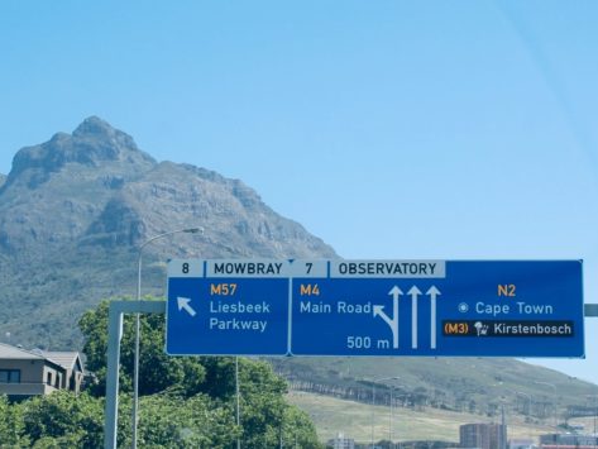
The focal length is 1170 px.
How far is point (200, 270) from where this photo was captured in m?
26.4

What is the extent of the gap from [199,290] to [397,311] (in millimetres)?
4449

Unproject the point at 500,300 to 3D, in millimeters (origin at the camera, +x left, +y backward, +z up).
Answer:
(-4343, -25544, -1641)

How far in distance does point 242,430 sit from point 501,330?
5190 centimetres

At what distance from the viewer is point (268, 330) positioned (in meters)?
25.9

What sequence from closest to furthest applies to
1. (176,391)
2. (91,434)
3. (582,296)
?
1. (582,296)
2. (91,434)
3. (176,391)

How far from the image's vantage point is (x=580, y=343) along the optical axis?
25.3 m

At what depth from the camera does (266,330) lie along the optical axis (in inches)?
1020

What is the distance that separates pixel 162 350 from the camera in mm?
78643

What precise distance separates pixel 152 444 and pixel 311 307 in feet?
124

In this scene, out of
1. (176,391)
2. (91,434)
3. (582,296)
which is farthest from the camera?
(176,391)

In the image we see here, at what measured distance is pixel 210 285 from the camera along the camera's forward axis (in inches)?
1032

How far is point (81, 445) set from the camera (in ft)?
205

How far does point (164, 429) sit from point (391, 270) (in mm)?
39696

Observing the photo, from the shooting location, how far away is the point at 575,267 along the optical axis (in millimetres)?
25702

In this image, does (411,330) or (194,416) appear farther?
(194,416)

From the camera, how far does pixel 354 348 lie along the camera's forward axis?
25.6 m

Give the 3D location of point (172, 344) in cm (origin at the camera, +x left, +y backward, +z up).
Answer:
(283, -2621, -269)

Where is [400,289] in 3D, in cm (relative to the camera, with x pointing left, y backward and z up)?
(-221, -2573, -141)

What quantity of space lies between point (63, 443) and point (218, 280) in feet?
125

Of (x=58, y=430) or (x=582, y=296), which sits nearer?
(x=582, y=296)

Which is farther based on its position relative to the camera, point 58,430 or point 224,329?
point 58,430

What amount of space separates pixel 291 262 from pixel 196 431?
41.5 metres
